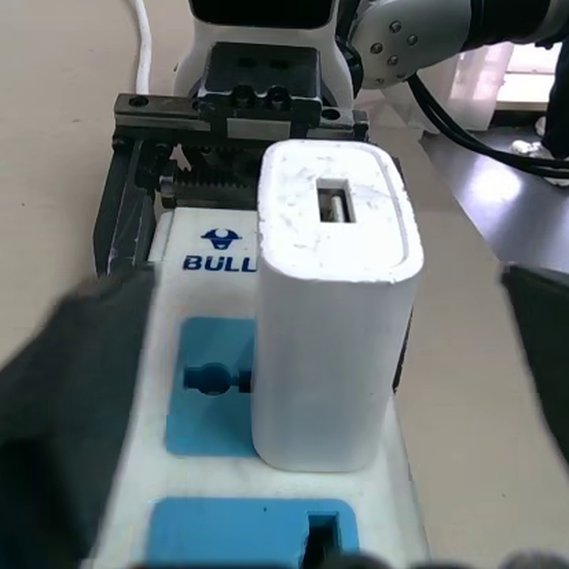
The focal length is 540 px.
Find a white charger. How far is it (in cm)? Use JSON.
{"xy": [331, 308], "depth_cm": 8.1}
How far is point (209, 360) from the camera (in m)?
0.118
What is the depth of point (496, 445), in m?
0.151
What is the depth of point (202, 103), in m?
0.161
